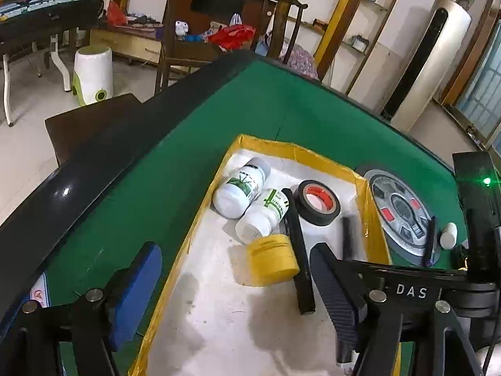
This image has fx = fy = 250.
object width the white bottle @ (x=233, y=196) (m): 0.032
